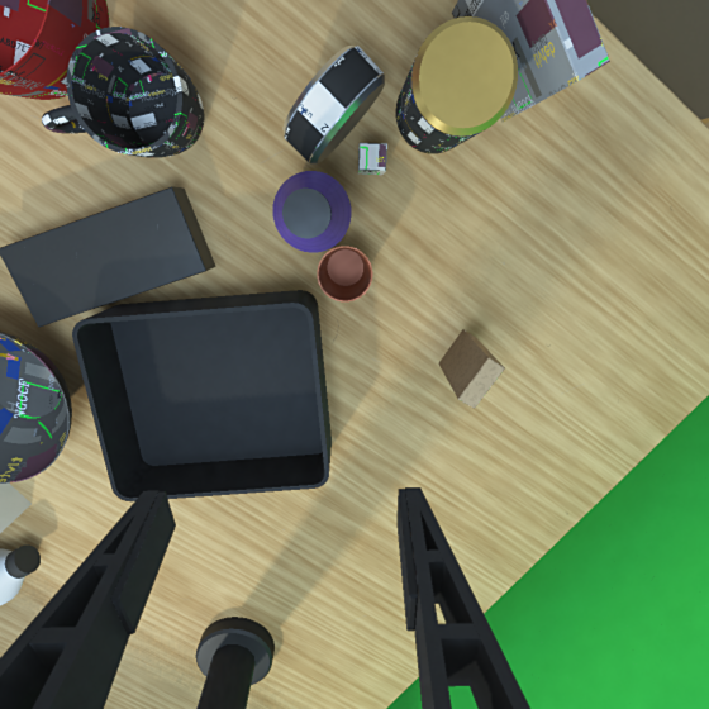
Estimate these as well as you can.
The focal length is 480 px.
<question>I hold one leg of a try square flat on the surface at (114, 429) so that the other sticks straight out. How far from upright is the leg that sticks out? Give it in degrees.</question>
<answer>approximately 90°</answer>
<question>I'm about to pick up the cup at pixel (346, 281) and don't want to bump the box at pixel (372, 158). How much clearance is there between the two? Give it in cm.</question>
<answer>approximately 5.9 cm</answer>
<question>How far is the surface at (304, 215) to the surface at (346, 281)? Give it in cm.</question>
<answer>approximately 15.5 cm</answer>
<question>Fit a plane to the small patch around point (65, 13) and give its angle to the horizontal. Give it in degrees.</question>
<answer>approximately 86°</answer>
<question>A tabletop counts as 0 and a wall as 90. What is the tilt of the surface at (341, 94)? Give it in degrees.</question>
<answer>approximately 7°</answer>
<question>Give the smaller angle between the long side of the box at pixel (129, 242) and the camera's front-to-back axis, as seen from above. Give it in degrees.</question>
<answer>approximately 73°</answer>
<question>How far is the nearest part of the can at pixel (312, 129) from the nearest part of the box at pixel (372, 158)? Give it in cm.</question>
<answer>approximately 1.5 cm</answer>
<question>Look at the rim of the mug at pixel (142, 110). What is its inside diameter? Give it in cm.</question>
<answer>approximately 7.2 cm</answer>
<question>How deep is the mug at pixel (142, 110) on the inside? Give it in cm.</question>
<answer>approximately 7.5 cm</answer>
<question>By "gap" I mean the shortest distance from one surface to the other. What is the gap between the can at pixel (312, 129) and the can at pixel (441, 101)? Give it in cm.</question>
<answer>approximately 1.4 cm</answer>
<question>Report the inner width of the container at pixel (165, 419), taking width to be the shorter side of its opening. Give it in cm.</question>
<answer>approximately 16.7 cm</answer>
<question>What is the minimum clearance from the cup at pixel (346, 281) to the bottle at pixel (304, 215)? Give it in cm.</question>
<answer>approximately 0.4 cm</answer>
